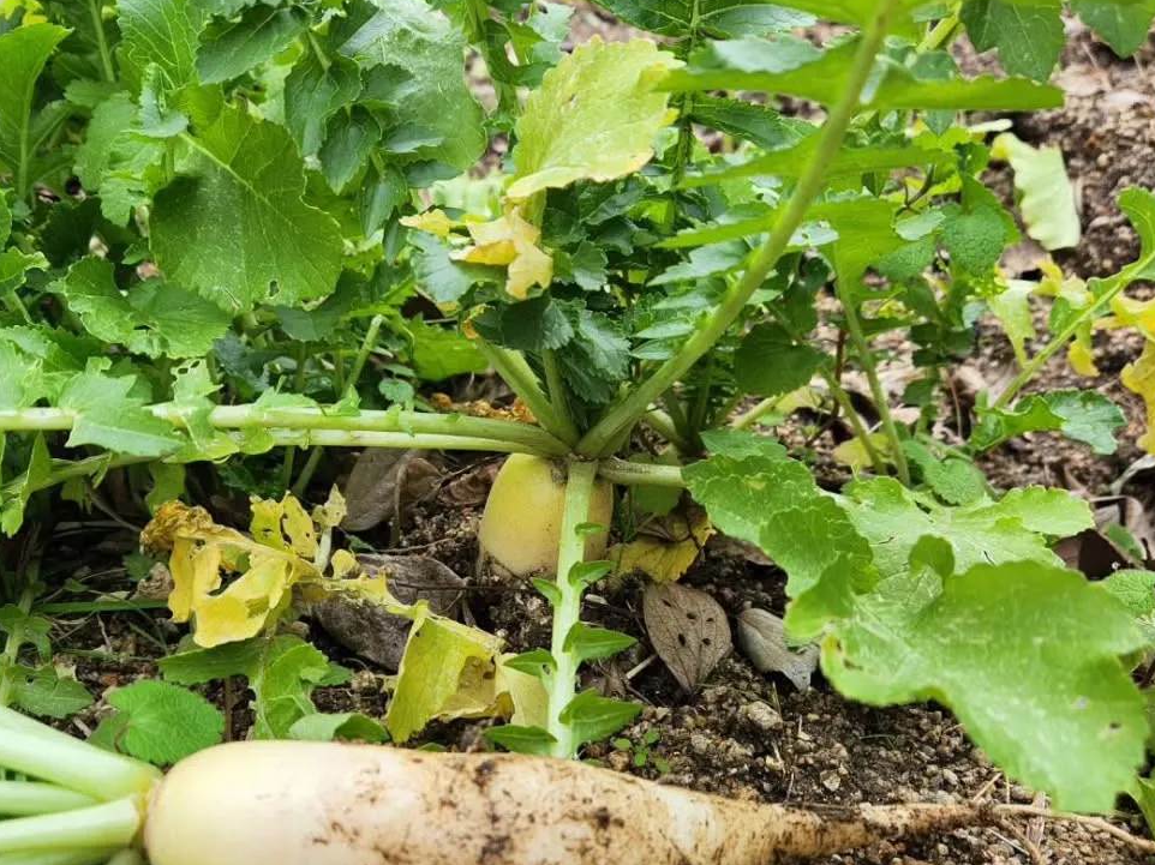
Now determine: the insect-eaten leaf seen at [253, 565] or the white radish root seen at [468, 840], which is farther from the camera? It would be the insect-eaten leaf.
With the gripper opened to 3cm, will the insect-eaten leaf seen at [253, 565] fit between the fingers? no
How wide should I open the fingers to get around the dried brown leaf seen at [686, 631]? Best guess: 3.2cm.
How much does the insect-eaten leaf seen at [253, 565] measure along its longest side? I make the insect-eaten leaf seen at [253, 565] about 9.1cm.
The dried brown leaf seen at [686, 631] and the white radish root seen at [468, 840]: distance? It comes to 18.1cm.
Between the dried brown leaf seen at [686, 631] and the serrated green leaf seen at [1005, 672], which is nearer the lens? The serrated green leaf is nearer the lens.
